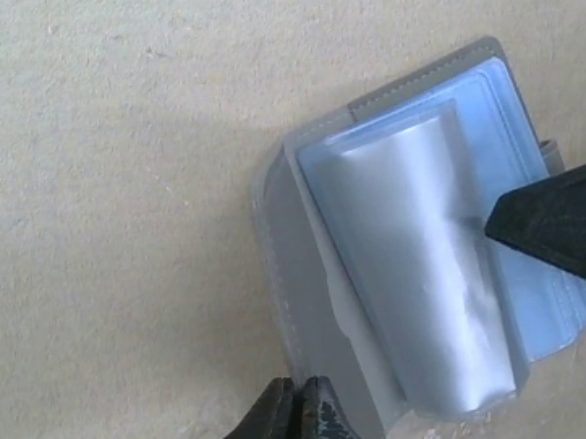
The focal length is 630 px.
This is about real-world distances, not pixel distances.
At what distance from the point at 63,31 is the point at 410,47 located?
0.352ft

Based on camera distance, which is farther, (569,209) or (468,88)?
(468,88)

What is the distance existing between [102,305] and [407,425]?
0.112 m

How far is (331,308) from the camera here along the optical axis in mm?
187

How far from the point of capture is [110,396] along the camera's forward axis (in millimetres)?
193

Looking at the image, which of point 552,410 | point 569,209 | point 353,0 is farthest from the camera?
point 552,410

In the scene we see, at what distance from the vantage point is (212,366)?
0.201m

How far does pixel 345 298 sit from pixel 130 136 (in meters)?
0.080

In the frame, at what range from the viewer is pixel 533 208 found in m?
0.167

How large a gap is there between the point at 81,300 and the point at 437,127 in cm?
11.7

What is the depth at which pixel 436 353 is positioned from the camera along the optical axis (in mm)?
187

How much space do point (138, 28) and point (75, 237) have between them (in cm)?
6.4

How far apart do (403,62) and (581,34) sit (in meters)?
0.072

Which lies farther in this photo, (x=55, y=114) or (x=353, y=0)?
(x=353, y=0)

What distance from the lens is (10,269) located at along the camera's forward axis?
18.6 cm

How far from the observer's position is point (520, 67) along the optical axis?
0.225 m

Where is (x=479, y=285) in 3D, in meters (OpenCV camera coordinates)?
(0.057, 0.020, 0.187)

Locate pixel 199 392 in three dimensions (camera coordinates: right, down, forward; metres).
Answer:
(-0.030, 0.056, 0.200)

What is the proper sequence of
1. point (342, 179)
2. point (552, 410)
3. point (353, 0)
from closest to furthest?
point (342, 179) < point (353, 0) < point (552, 410)

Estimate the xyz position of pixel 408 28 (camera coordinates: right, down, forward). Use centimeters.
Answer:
(3.9, -6.3, 21.4)

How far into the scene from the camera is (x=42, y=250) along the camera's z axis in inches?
7.41

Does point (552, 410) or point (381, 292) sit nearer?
point (381, 292)

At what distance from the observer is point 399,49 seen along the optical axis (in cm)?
21.4
